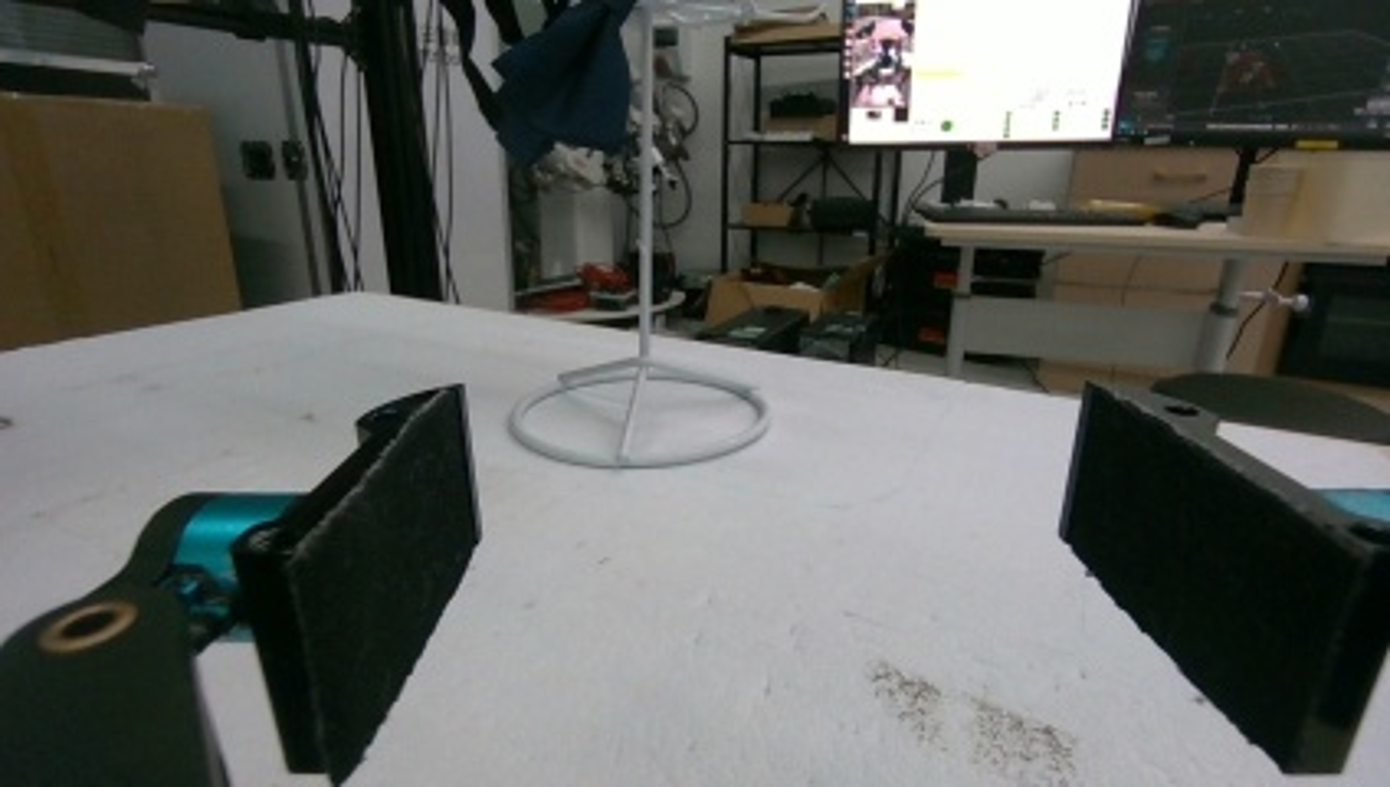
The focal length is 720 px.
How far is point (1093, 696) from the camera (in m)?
0.186
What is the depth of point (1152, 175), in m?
2.103
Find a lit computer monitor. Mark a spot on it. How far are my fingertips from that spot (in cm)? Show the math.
Where the fingertips would meet: pixel (751, 433), depth ≈ 11.2 cm
Lit computer monitor: pixel (988, 63), depth ≈ 156.1 cm
Forward = object depth - fingertip depth = 156.1 - 11.2 = 144.9 cm
Right of the fingertips ≈ 63.7 cm
Down from the fingertips ≈ -73.0 cm
Distance = sqrt(forward^2 + right^2 + down^2) = sqrt(144.9^2 + 63.7^2 + (-73.0)^2) = 174.3 cm
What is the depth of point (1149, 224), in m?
1.425
